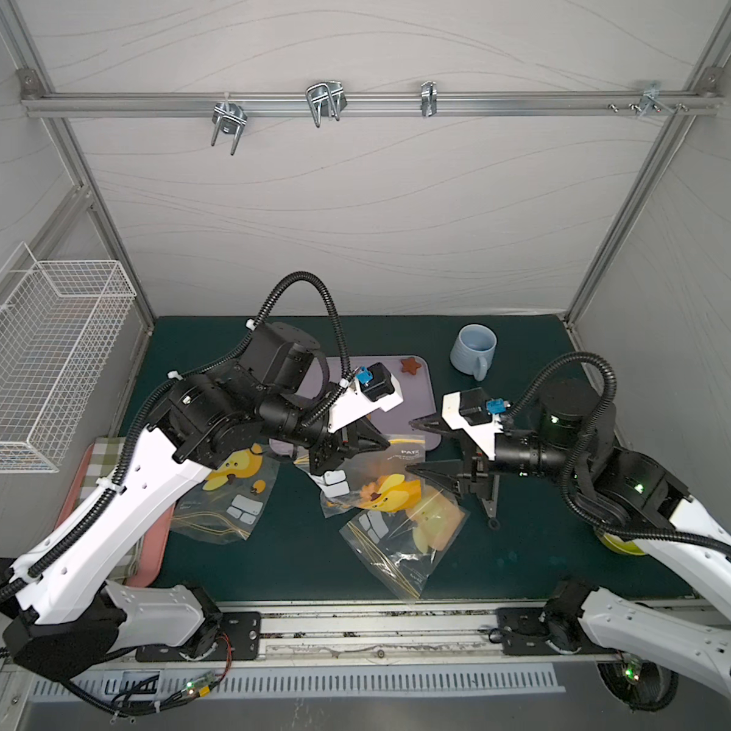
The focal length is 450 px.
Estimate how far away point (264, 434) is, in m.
0.447
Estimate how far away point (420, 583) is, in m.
0.794
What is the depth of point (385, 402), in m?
0.493
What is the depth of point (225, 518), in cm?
84.9
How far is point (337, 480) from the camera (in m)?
0.593
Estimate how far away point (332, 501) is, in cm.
63.9
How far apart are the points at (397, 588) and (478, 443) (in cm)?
42.0
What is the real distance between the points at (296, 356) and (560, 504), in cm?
32.8
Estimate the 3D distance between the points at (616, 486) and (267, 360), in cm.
38.1
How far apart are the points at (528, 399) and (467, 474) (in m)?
0.118
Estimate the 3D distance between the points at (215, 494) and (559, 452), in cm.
66.7
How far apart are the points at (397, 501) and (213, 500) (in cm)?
39.5
